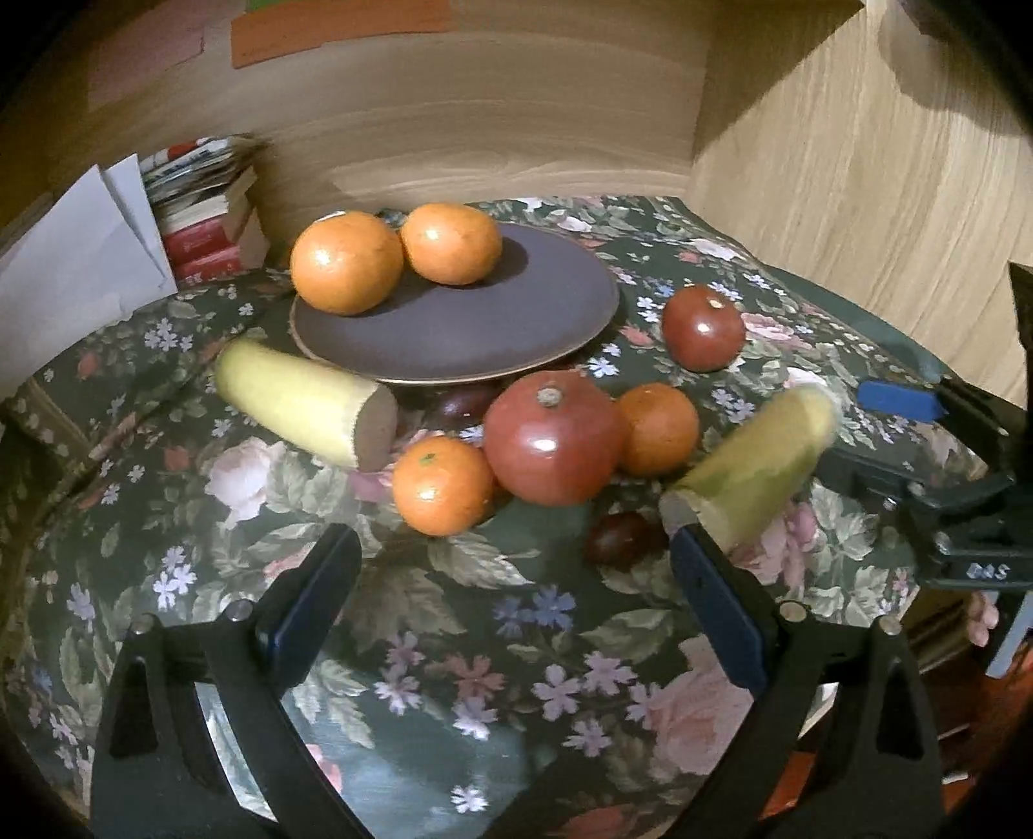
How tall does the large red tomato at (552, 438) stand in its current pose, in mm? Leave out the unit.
36
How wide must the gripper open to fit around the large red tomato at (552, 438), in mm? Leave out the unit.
46
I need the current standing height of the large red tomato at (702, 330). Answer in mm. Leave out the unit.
36
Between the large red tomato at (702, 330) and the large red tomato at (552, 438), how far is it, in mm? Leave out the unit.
111
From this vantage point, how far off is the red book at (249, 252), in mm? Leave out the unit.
260
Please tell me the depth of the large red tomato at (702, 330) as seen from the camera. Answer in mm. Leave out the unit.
177
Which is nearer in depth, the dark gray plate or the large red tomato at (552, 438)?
large red tomato
